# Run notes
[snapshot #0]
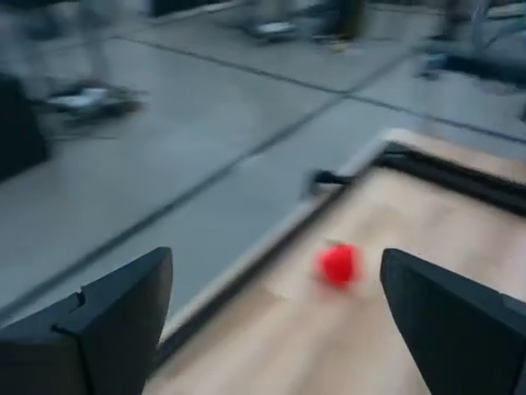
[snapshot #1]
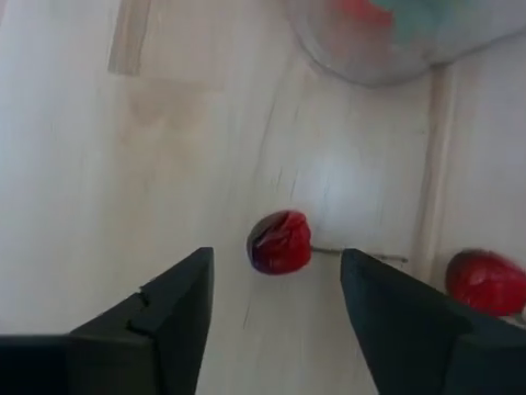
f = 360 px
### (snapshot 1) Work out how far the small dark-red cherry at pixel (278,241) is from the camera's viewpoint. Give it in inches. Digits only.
4.3

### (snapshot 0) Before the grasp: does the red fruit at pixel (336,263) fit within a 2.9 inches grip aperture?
yes

